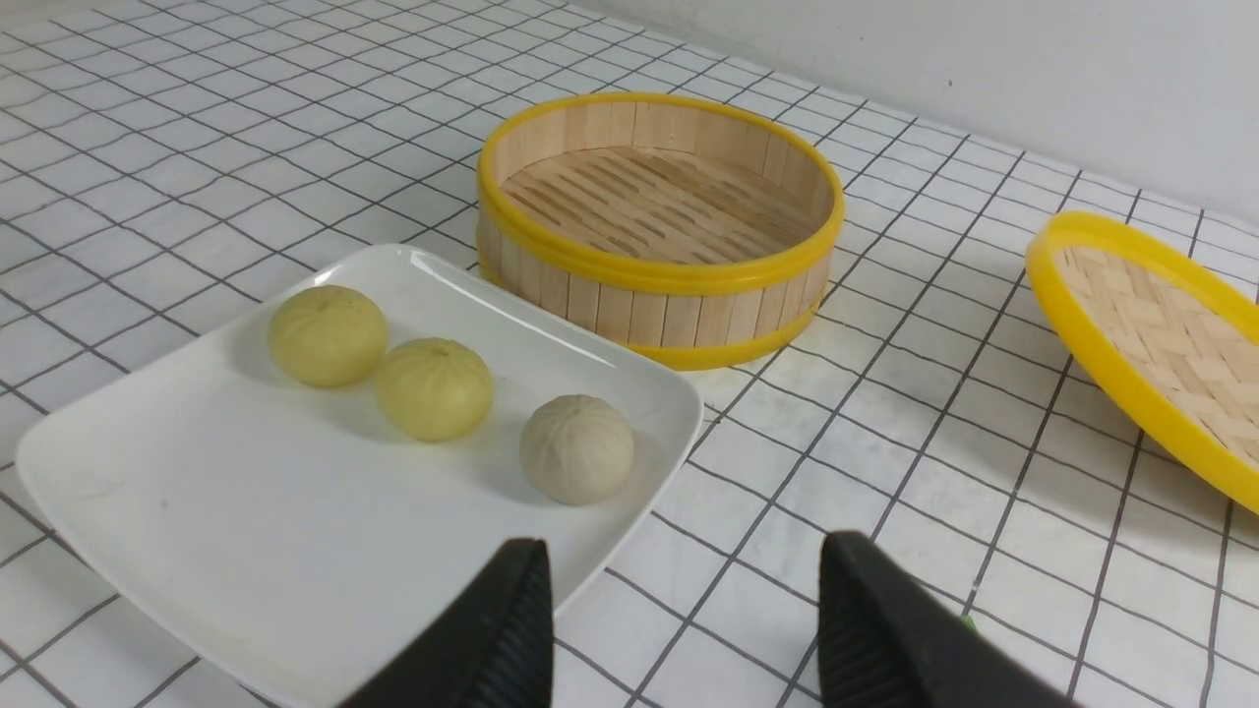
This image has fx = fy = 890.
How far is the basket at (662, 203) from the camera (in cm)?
54.2
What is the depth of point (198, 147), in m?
0.654
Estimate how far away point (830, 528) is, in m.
0.417
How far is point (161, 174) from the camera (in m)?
0.621
